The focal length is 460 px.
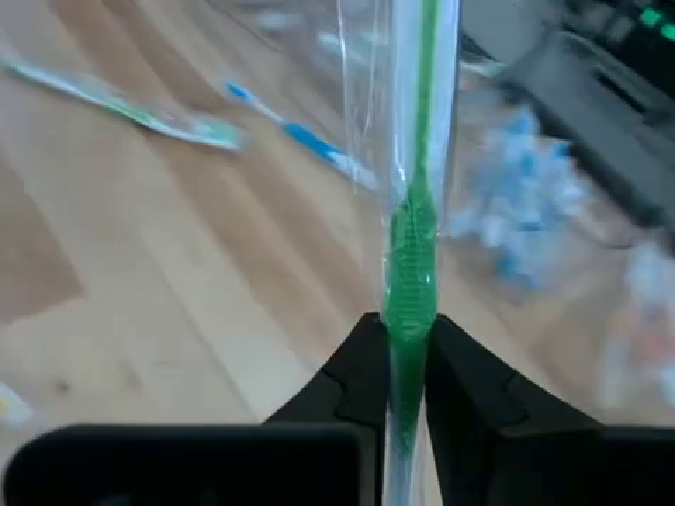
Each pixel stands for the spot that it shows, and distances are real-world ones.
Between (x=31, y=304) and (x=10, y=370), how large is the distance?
40mm

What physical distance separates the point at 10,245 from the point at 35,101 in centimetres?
13.1

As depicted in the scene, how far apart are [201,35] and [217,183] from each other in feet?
0.61

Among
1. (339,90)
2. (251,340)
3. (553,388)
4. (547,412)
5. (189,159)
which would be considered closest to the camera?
(547,412)

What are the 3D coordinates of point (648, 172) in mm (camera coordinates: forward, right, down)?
(518, 368, -96)

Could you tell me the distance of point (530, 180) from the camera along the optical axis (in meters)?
0.42

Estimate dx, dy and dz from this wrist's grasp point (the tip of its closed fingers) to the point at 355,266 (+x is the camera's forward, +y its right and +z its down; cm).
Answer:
(24.5, -0.2, -0.9)

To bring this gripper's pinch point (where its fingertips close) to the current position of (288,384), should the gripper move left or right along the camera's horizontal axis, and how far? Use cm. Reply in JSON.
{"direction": "left", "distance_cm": 4.7}

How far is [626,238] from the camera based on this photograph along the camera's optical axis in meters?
0.46

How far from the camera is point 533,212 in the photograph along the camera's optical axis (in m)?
0.40

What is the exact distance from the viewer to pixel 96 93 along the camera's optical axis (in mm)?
380

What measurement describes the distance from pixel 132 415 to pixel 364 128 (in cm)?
31.3

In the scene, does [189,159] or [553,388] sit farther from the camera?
[189,159]

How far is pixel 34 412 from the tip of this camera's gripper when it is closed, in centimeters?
23.4

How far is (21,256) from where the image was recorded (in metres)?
0.29

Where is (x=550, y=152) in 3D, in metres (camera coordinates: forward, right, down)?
(0.459, 0.220, -0.104)

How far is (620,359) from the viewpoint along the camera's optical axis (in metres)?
0.37

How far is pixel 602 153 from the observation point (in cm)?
50.5

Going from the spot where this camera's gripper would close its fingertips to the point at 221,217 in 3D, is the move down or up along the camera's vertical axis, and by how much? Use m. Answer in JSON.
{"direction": "up", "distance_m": 0.046}

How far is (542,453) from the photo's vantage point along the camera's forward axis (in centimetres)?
4.5

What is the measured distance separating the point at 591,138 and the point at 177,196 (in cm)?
46.1

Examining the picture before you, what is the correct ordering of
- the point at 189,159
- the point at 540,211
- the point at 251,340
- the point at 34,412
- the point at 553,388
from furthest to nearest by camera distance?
the point at 540,211 → the point at 189,159 → the point at 553,388 → the point at 251,340 → the point at 34,412

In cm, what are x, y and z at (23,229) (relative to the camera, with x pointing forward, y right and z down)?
(30.1, -20.1, -1.5)

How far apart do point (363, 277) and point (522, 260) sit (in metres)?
0.13

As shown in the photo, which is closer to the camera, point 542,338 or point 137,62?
point 542,338

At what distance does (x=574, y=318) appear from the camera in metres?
0.38
